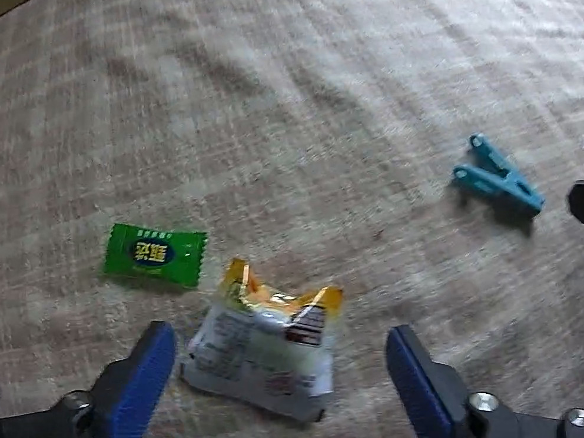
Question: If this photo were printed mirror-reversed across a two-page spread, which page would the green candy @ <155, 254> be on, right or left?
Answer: Right

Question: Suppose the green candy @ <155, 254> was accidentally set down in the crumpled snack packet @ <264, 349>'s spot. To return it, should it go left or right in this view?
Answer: Left

